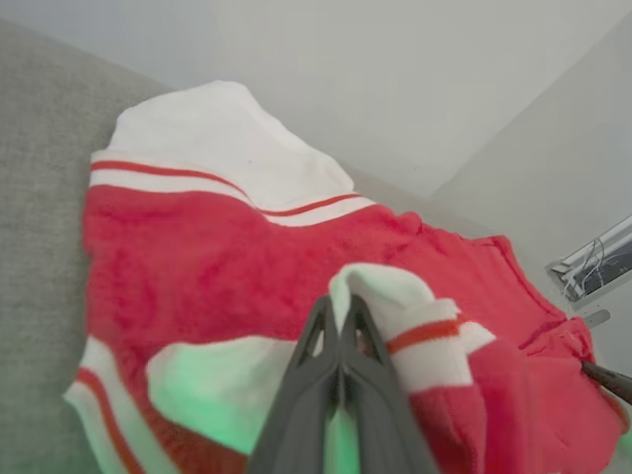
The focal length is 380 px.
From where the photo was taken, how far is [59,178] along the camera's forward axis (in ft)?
0.54

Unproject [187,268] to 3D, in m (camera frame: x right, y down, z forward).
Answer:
(-0.053, 0.013, 0.163)

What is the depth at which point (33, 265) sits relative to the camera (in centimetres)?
13.3

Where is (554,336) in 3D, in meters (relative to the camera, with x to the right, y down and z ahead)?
(0.239, 0.100, 0.364)

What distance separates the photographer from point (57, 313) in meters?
0.13

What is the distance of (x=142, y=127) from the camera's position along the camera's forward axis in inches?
8.12

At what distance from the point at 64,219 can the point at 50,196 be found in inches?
0.48

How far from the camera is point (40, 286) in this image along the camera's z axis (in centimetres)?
13.1

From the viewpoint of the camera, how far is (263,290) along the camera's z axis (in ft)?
0.58

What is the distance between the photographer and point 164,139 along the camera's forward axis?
0.687ft

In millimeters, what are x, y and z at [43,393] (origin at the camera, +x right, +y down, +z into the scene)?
(-77, 44, 111)

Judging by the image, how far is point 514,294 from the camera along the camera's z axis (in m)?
0.37

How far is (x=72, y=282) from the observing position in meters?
0.14
